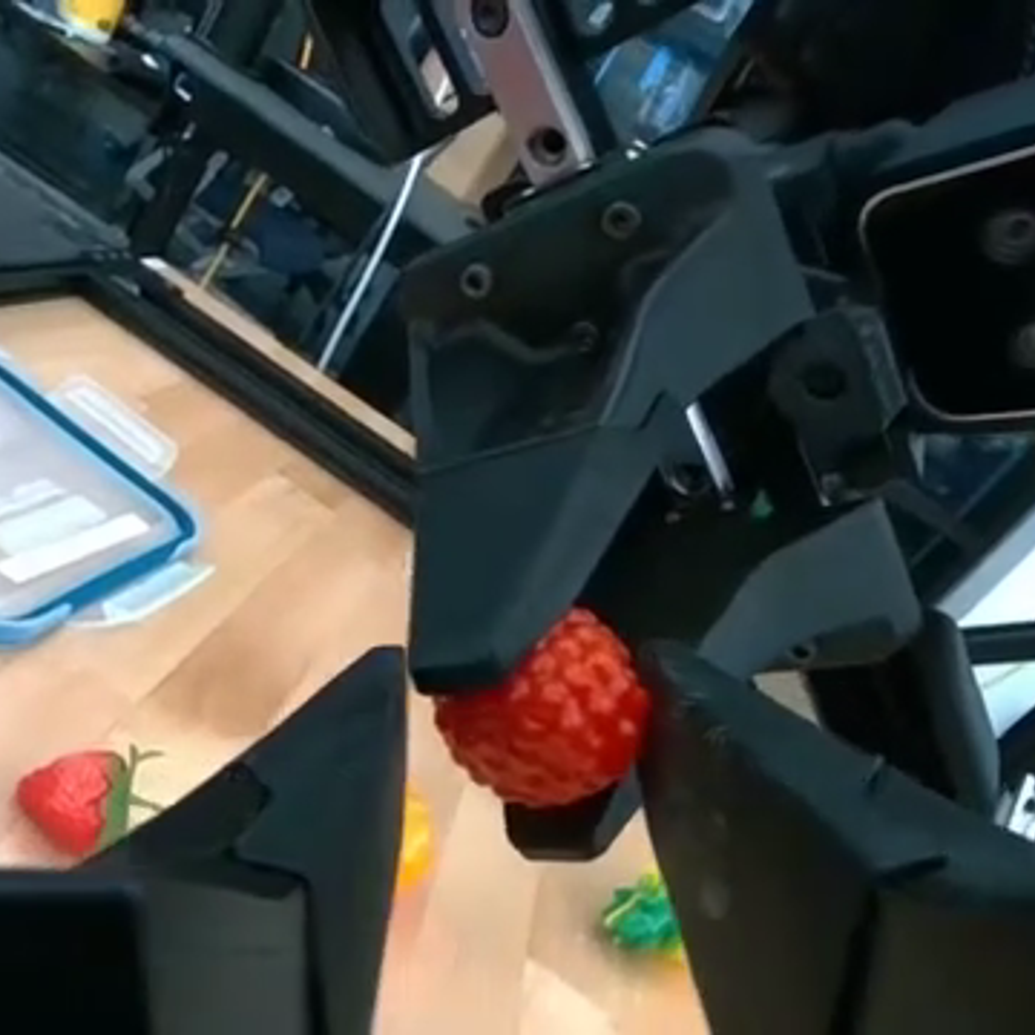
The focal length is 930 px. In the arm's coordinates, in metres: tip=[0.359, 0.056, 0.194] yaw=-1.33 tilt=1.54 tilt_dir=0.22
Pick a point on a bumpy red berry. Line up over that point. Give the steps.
Bumpy red berry: at (541, 708)
Where the gripper would land: (499, 688)
Offset right in the image: about -0.001 m
Offset up in the image: about -0.011 m
Image right, in the arm's axes = (cos(yaw), sin(yaw)) = (cos(-1.33), sin(-1.33)) = (0.238, -0.971)
Image up, in the arm's axes = (-sin(yaw), cos(yaw)) = (0.971, 0.238)
Move = offset right * image right + offset up * image up = -0.001 * (0.238, -0.971) + (-0.011) * (0.971, 0.238) = (-0.011, -0.002) m
New position = tip + move = (0.359, 0.056) + (-0.011, -0.002) = (0.348, 0.054) m
Length of the move = sqrt((-0.011)^2 + (-0.002)^2) = 0.011 m
Lined up before the move (within 0.02 m)? 0.011 < 0.02, so yes
